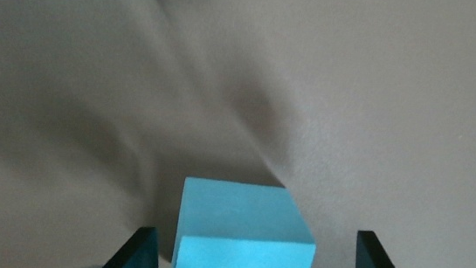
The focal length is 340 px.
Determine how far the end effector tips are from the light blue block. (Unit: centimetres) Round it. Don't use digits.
Two centimetres.
